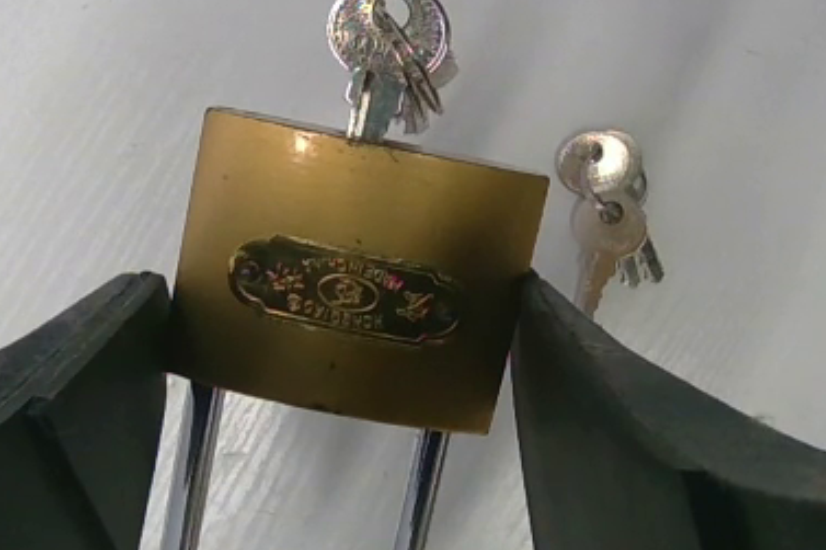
From the lens, the padlock at 349,270 is about 13.5 cm away.
The breadth of the padlock at 349,270 is about 5.4 cm.
